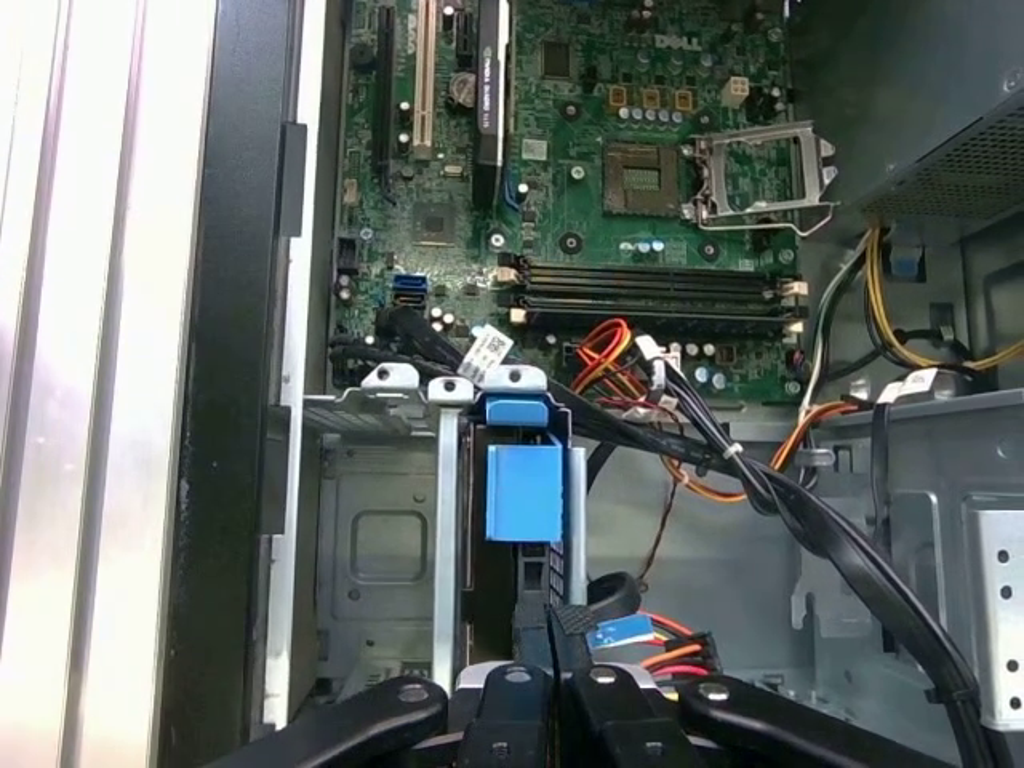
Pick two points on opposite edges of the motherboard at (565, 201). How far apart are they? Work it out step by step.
Real size ~ 22.5 cm
Opposite edges: (338, 201), (764, 201)
Size in pixels = 764 - 338 = 426 px
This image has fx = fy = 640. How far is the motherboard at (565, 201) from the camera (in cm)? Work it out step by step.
Distance from the camera = focal length * real size / size in pixels = 640 * 22.5 / 426 = 33.8 cm
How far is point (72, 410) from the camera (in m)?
0.315
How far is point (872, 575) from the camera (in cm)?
21.6
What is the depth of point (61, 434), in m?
0.313
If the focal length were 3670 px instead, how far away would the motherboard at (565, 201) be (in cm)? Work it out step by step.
Distance from the camera = focal length * real size / size in pixels = 3670 * 22.5 / 426 = 193.8 cm
